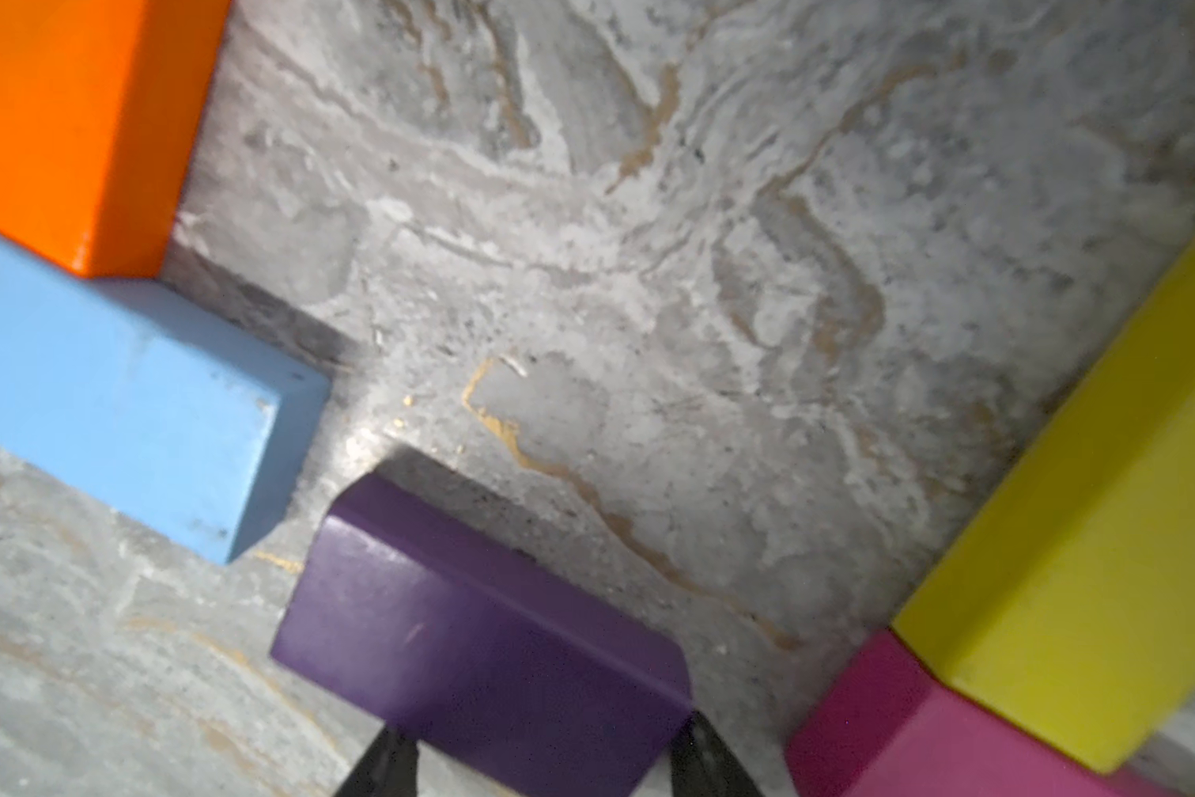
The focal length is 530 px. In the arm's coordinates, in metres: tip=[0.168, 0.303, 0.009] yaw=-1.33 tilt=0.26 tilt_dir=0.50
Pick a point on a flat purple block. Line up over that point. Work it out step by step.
Flat purple block: pixel (477, 659)
Going straight down, the gripper lands at: (554, 747)
Error right in the picture ≈ -0.011 m
Error up in the picture ≈ 0.022 m
Picture right, in the arm's axes = (cos(yaw), sin(yaw)) = (cos(-1.33), sin(-1.33)) = (0.238, -0.971)
Picture up, in the arm's axes = (-sin(yaw), cos(yaw)) = (0.971, 0.238)
Move = error right * picture right + error up * picture up = -0.011 * (0.238, -0.971) + 0.022 * (0.971, 0.238) = (0.019, 0.016) m
Goal = tip + move = (0.168, 0.303) + (0.019, 0.016) = (0.187, 0.319) m
Length of the move = sqrt(0.019^2 + 0.016^2) = 0.025 m
Lined up before moving (within 0.02 m)? 0.025 >= 0.02, so no
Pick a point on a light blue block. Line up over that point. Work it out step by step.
Light blue block: pixel (75, 373)
Going straight down, the gripper lands at: (554, 747)
Error right in the picture ≈ -0.068 m
Error up in the picture ≈ 0.062 m
Picture right, in the arm's axes = (cos(yaw), sin(yaw)) = (cos(-1.33), sin(-1.33)) = (0.238, -0.971)
Picture up, in the arm's axes = (-sin(yaw), cos(yaw)) = (0.971, 0.238)
Move = error right * picture right + error up * picture up = -0.068 * (0.238, -0.971) + 0.062 * (0.971, 0.238) = (0.044, 0.081) m
Goal = tip + move = (0.168, 0.303) + (0.044, 0.081) = (0.212, 0.384) m
Length of the move = sqrt(0.044^2 + 0.081^2) = 0.092 m
Lined up before moving (within 0.02 m)? 0.092 >= 0.02, so no
